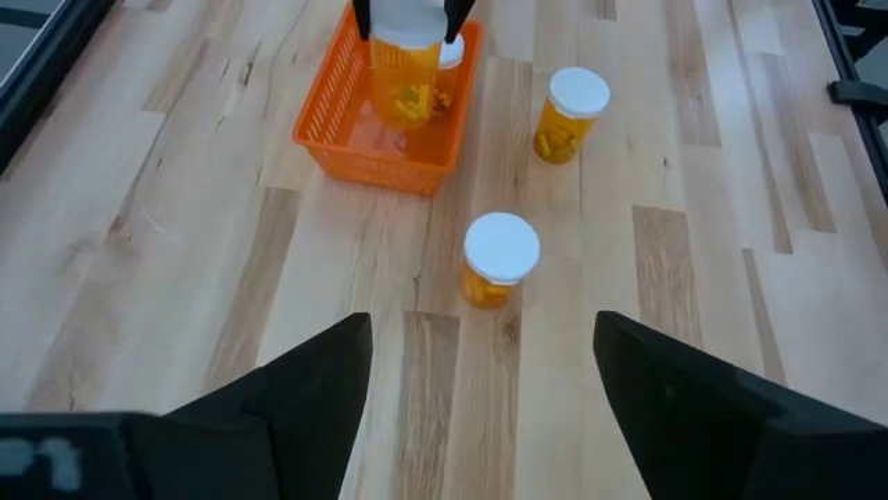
If you slide a card upward over the picture from the bottom, which of the white cap @ (501, 247) or the pill bottle @ (577, 99) disappears later?
=> The pill bottle
Suppose the picture were reflected as in a mirror. Where would the pill bottle @ (577, 99) sit relative to the gripper, right or left?
=> Left
